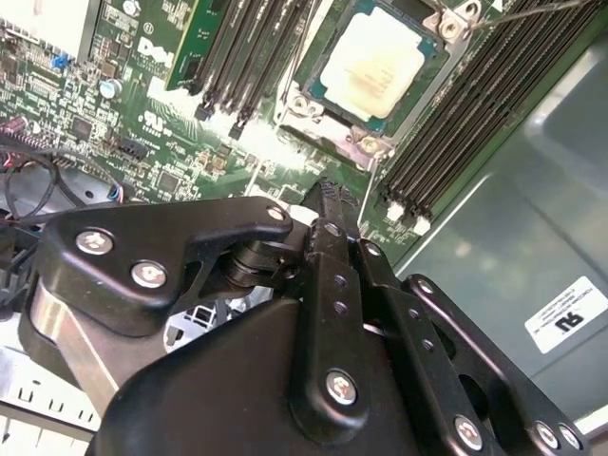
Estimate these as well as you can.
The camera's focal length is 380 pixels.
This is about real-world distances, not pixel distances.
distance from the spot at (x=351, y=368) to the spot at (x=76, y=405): 243 mm
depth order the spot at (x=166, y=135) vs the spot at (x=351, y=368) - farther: the spot at (x=166, y=135)
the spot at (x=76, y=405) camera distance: 236 mm
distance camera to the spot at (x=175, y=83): 181 mm
